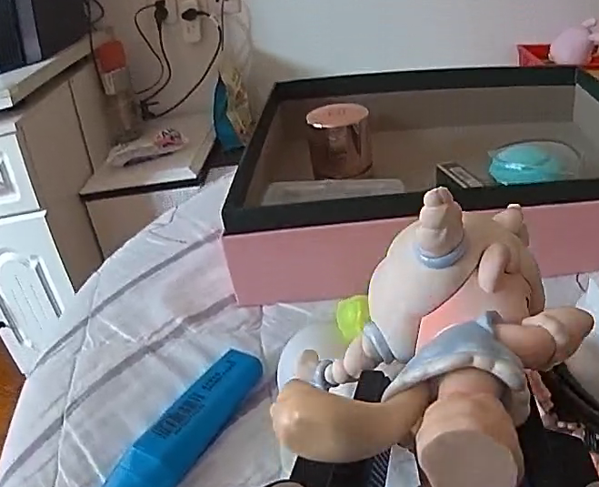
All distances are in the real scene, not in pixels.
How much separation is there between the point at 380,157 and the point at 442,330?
0.365 m

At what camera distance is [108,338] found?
1.007 ft

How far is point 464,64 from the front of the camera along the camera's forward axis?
142.2 cm

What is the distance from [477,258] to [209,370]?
0.591 ft

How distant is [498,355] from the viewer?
0.288 ft

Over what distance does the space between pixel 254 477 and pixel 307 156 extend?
0.291m

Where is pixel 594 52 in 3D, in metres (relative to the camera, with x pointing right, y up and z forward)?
(0.747, 0.510, 1.251)

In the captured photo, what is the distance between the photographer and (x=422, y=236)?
11.1 cm

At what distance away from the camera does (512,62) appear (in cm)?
140.6

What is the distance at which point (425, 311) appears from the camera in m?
0.109

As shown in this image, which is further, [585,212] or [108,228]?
[108,228]

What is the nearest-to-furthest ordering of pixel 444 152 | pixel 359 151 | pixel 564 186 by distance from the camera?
pixel 564 186 → pixel 359 151 → pixel 444 152

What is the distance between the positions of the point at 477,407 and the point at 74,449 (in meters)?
0.221

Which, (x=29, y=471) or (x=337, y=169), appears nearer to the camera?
(x=29, y=471)

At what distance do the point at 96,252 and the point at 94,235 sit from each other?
43mm

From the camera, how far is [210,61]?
1.434 meters

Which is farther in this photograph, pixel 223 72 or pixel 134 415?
pixel 223 72

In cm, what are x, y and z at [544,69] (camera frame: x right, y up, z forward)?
(21.7, 16.1, 45.7)

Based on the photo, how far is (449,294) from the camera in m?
0.107

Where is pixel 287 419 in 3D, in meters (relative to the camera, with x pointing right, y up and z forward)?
(-0.003, -0.027, 0.084)

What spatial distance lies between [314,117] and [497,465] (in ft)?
1.158

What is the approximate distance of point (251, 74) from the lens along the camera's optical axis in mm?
1468

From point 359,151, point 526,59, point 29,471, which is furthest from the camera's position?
point 526,59
